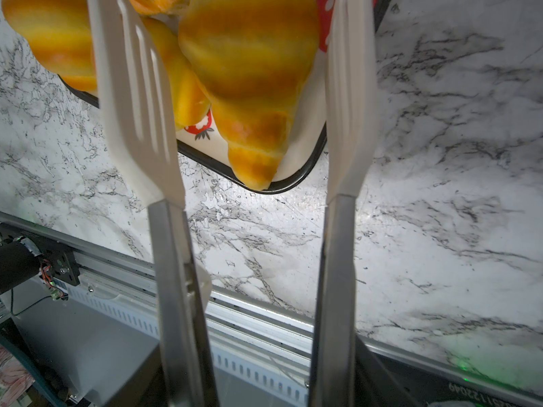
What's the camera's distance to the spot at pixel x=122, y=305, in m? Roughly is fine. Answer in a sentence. I'd estimate 0.34 metres.
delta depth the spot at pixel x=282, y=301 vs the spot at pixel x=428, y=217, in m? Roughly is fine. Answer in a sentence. Depth difference is 0.07 metres.
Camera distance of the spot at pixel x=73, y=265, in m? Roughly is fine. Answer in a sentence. Its depth is about 0.35 metres.
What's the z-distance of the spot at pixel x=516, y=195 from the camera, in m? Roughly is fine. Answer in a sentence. The spot at pixel x=516, y=195 sits about 0.14 metres away.
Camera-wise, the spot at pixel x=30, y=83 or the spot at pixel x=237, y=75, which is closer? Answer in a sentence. The spot at pixel x=237, y=75 is in front.
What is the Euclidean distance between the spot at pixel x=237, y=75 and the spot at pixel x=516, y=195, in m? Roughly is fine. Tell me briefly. Somewhere around 0.17 metres.
